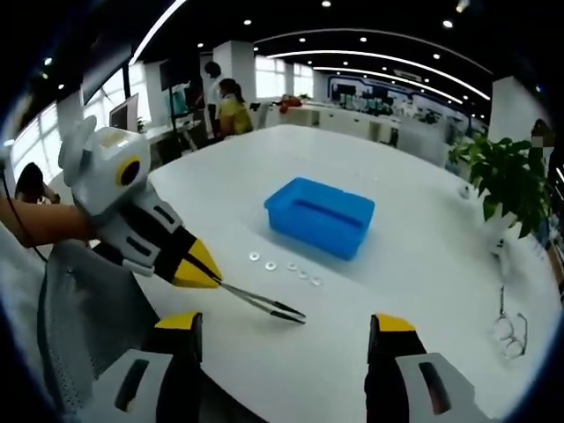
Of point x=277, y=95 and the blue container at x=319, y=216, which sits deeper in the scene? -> point x=277, y=95
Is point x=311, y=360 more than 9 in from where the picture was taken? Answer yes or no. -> no
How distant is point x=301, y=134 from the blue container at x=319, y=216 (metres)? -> 0.721
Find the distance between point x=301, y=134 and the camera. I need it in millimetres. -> 904
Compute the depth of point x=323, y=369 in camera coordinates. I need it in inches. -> 6.2
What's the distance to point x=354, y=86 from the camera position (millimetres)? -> 3787
